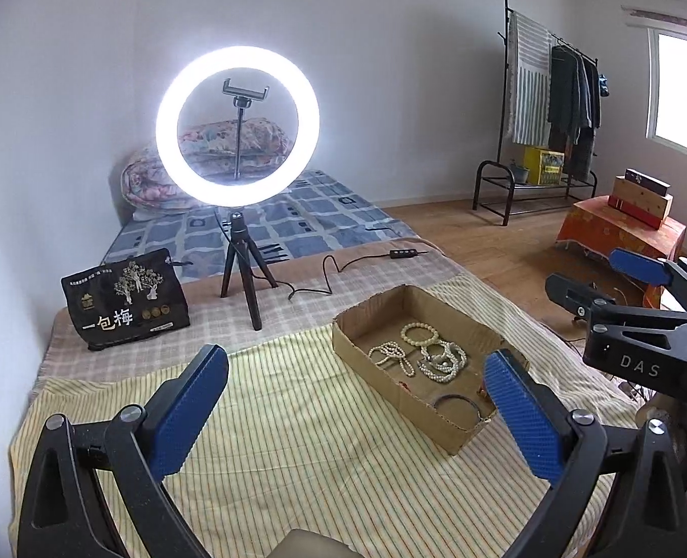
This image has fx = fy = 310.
How much extra distance from the camera does point [252, 262] have compared with point [453, 325]?
Answer:
287 mm.
Estimate the camera's range to point [424, 383].
Answer:
418 mm.
Can you tell how far point [366, 223] is from the camera?
Answer:
994 mm.
Is point [240, 93] more in the foreground than point [147, 350]?
Answer:
Yes.
Need depth of point [364, 219] from the camera.
Answer:
1032 mm.
